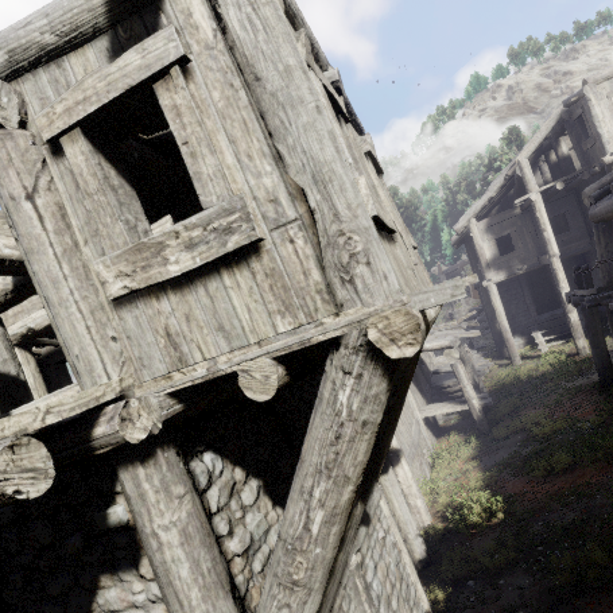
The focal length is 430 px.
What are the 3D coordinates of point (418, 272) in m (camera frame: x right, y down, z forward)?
(1.57, -0.44, 6.34)

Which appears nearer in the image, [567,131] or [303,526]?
[303,526]

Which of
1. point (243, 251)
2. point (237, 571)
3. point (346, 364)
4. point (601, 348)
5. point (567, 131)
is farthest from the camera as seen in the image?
point (567, 131)

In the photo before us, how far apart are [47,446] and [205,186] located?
225cm

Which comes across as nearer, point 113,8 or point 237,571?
point 113,8

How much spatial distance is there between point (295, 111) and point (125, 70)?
1.29m

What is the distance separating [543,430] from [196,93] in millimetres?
13710

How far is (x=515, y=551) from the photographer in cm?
847

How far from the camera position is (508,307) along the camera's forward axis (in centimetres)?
2483

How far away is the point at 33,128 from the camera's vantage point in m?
3.53

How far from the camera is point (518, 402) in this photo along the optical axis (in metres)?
16.8

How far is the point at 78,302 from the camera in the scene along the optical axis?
3269 mm

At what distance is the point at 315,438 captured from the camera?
9.35 ft

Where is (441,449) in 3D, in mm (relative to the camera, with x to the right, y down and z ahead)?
(4857, 5234, 15451)

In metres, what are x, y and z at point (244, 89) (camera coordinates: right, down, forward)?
(-0.41, -1.39, 2.96)

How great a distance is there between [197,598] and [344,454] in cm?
170

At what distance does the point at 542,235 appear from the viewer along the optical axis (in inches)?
794

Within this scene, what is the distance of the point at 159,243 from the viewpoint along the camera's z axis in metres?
3.12

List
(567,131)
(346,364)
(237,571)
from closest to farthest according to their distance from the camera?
(346,364)
(237,571)
(567,131)

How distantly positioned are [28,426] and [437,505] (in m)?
12.4

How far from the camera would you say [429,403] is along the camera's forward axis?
62.6ft

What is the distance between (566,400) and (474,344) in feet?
50.7

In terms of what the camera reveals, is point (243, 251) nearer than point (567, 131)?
Yes
